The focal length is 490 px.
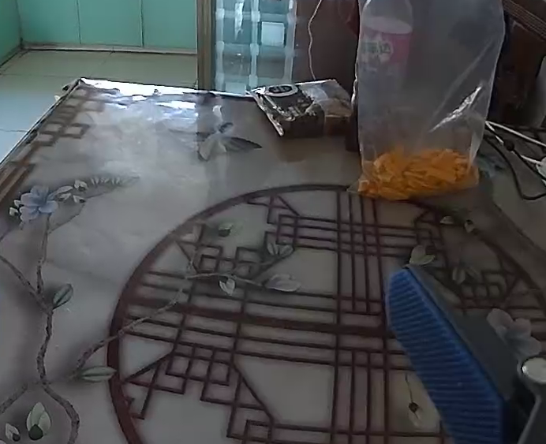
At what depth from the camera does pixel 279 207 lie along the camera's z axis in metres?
0.553

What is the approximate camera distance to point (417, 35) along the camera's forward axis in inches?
20.01

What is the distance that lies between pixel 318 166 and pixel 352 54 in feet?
2.091

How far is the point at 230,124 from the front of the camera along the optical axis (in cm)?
68.1

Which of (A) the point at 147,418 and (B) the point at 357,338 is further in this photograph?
(B) the point at 357,338

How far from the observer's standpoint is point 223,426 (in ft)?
1.151

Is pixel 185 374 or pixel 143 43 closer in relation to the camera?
pixel 185 374

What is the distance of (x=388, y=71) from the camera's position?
1.694ft

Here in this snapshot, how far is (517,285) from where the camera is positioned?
1.570ft

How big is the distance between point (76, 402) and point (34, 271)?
0.517 ft

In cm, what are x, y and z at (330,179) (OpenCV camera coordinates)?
(7.2, -5.1, 59.8)

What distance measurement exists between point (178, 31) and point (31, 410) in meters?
2.546

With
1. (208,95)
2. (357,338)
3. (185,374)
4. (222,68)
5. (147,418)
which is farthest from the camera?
(222,68)

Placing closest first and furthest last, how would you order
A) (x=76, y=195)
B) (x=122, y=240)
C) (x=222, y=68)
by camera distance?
(x=122, y=240) → (x=76, y=195) → (x=222, y=68)

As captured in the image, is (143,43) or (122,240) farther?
(143,43)

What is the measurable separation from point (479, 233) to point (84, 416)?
45.3cm

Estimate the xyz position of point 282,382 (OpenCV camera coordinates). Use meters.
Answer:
(0.011, 0.133, 0.385)

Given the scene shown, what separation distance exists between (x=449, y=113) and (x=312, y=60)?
2.267 ft

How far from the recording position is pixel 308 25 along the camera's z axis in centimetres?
113.5

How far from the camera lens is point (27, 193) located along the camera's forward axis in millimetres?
525

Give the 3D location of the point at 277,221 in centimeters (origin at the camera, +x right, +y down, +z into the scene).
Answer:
(0.5, -0.1, 53.5)

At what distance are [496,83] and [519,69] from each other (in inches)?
2.57

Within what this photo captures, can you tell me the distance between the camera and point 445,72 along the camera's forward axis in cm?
52.7
